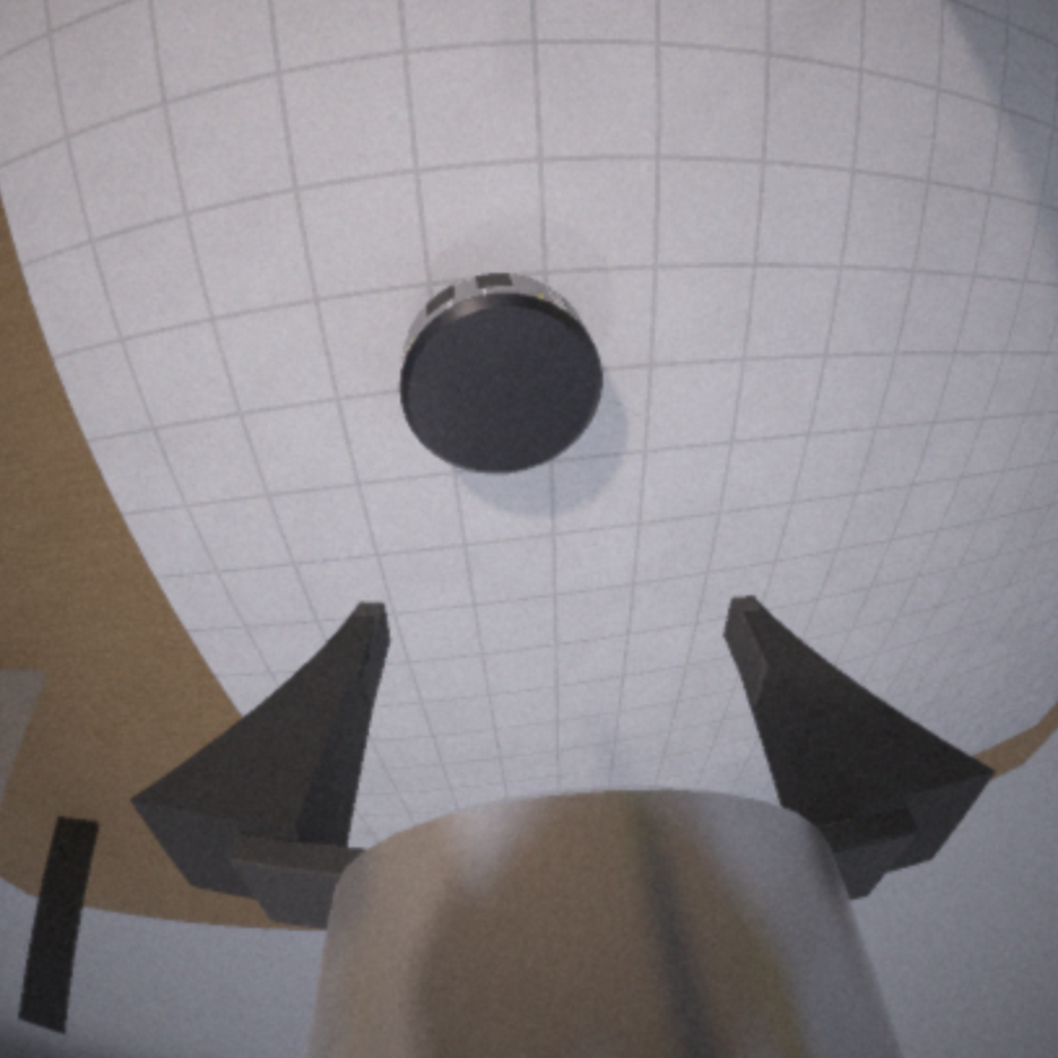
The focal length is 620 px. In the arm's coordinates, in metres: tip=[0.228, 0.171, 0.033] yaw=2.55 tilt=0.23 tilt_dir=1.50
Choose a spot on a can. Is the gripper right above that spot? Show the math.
Can: at (500, 375)
Spot straight below the gripper: (510, 398)
Offset right in the image ≈ -0.004 m
Offset up in the image ≈ 0.011 m
Image right, in the arm's axes = (cos(yaw), sin(yaw)) = (cos(2.55), sin(2.55)) = (-0.830, 0.558)
Image up, in the arm's axes = (-sin(yaw), cos(yaw)) = (-0.558, -0.830)
Move = offset right * image right + offset up * image up = -0.004 * (-0.830, 0.558) + 0.011 * (-0.558, -0.830) = (-0.003, -0.011) m
New position = tip + move = (0.228, 0.171) + (-0.003, -0.011) = (0.225, 0.160) m
Length of the move = sqrt((-0.003)^2 + (-0.011)^2) = 0.011 m
Lined up (within 0.02 m)? 0.011 < 0.02, so yes
